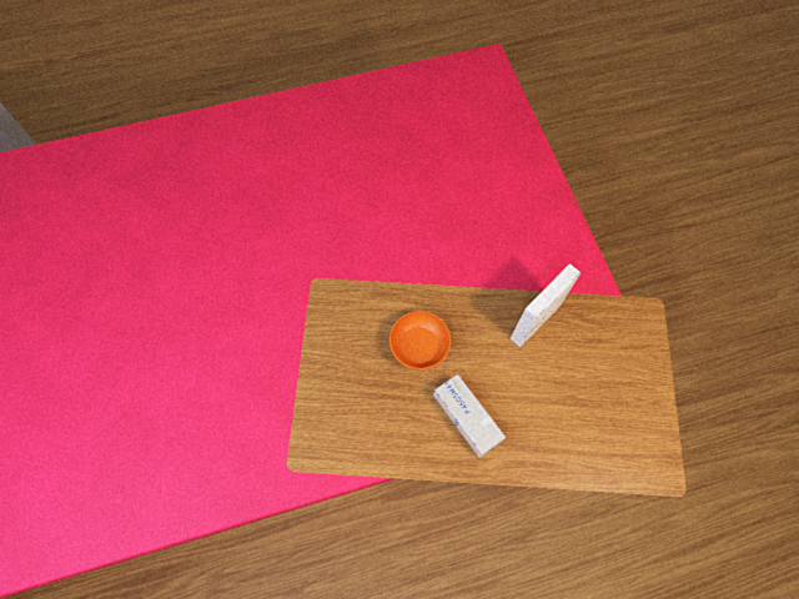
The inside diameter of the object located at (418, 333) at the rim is 9.1 cm.
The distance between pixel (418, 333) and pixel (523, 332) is 16.5 cm.
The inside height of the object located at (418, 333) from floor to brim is 2.4 cm.
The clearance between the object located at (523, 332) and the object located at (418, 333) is 9.9 cm.
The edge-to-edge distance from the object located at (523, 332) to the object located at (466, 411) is 11.3 cm.
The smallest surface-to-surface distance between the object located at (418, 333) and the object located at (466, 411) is 3.0 cm.
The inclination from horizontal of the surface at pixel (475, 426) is 0°.
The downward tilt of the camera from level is 66°.
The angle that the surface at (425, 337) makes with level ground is 0°.
